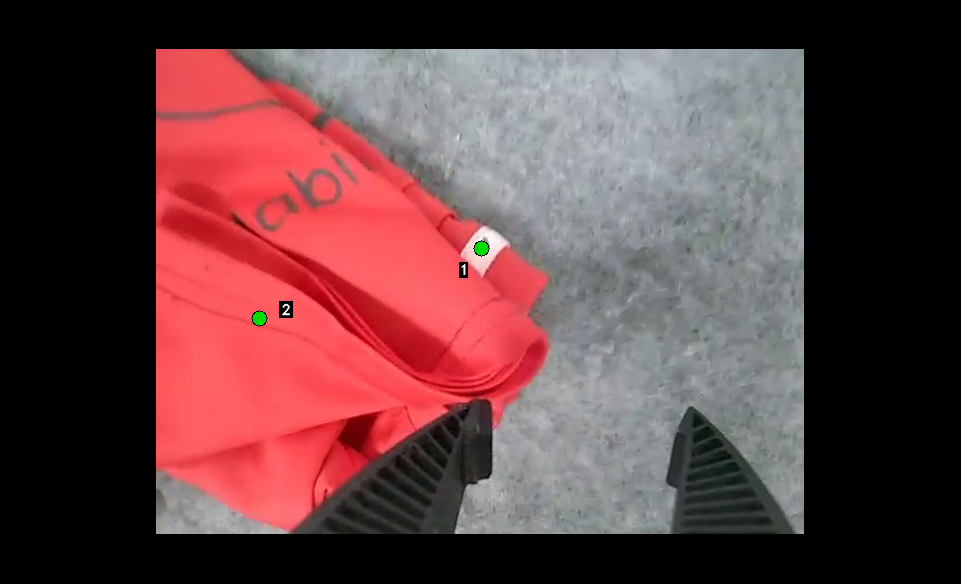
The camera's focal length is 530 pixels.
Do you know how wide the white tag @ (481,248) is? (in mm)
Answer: Roughly 14 mm
